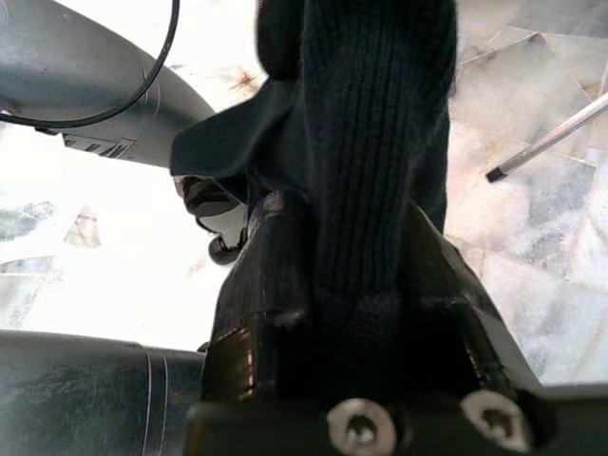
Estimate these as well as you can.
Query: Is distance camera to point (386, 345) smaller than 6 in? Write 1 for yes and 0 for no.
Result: 1
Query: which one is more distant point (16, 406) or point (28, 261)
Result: point (28, 261)
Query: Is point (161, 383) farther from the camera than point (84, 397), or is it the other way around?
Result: point (161, 383)
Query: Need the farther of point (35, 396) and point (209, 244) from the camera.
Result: point (209, 244)
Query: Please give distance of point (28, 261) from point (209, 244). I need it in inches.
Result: 19.1
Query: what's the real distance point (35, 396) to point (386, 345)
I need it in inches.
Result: 7.2
